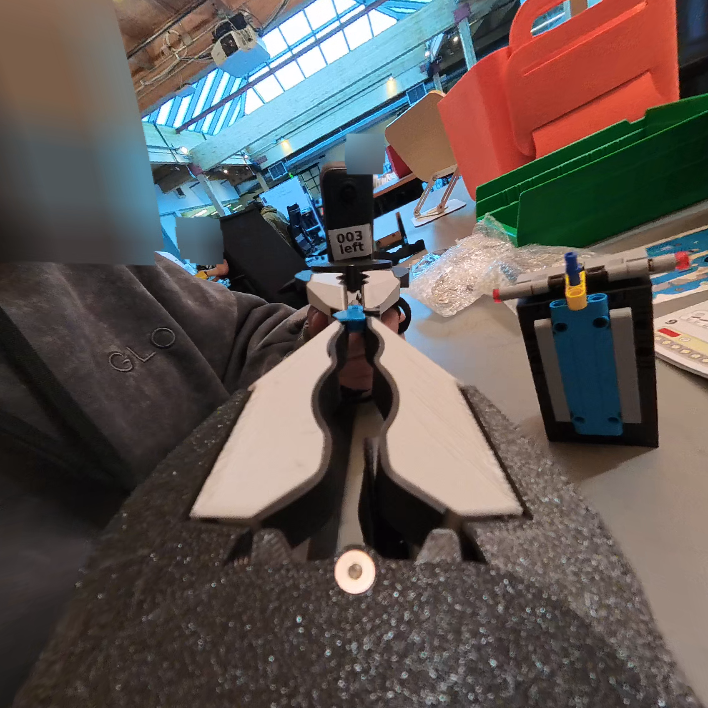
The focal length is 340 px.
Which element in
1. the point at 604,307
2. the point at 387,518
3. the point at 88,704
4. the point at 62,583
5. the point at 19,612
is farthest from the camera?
the point at 62,583

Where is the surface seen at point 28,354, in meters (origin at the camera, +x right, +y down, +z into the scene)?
(-0.226, 0.000, 0.239)

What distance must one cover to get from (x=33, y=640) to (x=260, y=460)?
0.23 metres

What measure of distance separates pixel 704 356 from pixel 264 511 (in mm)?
296

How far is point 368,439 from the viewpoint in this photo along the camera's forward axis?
11.46 inches

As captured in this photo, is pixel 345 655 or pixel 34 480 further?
pixel 34 480

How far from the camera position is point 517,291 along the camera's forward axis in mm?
180

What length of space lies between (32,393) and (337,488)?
224mm

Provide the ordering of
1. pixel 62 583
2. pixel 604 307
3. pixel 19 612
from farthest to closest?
pixel 62 583 → pixel 19 612 → pixel 604 307

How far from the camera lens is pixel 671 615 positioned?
13.2cm

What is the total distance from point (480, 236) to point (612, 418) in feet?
1.22

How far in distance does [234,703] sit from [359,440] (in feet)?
0.91

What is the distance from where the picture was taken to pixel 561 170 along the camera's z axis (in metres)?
0.57

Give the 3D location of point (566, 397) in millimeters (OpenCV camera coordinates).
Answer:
(123, 25, 190)

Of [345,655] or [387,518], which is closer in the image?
[345,655]

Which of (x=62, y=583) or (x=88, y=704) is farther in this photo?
(x=62, y=583)

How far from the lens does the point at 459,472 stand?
71 millimetres

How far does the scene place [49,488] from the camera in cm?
22.4

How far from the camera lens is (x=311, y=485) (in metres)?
0.07

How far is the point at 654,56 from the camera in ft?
1.69

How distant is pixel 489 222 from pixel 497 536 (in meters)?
0.51

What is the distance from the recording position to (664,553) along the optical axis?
150 millimetres

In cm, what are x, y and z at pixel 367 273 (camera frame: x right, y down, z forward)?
(1.2, -6.1, 25.4)
